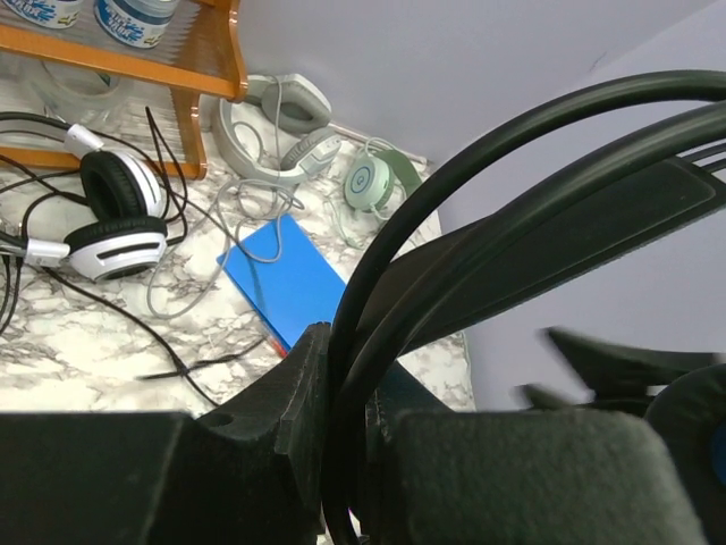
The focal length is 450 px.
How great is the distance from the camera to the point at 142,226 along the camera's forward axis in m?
0.477

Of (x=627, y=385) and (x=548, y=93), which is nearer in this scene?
(x=627, y=385)

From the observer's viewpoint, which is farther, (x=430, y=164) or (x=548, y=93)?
(x=430, y=164)

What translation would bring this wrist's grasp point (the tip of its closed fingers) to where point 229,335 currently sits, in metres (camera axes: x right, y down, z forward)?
(-0.183, 0.061, 0.465)

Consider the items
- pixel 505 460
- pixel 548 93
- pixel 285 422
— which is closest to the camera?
pixel 505 460

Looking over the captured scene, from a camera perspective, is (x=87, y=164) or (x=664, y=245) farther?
(x=664, y=245)

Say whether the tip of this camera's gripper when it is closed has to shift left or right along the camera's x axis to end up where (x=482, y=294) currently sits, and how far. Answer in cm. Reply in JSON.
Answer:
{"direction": "right", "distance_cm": 3.5}

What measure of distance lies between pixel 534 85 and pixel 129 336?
82.8cm

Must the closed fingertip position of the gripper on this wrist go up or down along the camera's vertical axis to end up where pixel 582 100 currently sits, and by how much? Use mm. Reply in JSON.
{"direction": "up", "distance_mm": 57}

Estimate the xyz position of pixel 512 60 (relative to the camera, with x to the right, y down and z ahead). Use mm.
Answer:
(258, -385, 783)

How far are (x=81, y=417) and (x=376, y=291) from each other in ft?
0.306

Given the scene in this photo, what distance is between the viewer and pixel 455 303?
0.360 ft

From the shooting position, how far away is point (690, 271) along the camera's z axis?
0.715m

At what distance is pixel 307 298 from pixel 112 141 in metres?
0.343

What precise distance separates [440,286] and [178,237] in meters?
0.523

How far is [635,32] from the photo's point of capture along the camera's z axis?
75.9 cm

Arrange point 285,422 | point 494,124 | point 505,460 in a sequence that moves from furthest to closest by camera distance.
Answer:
point 494,124
point 285,422
point 505,460

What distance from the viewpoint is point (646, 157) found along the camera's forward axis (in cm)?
8.4

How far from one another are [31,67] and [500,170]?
0.836 metres

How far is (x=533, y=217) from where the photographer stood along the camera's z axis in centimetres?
8.7

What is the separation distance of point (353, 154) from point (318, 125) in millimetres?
138

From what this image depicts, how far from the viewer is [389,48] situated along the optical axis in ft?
2.334

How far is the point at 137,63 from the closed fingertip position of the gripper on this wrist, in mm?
453

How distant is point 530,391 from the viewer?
0.327m

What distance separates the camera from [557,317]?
869 millimetres

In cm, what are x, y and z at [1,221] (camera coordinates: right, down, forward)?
(-39.2, -6.0, 47.1)

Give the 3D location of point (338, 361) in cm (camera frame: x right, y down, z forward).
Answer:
(-0.7, 2.2, 11.6)
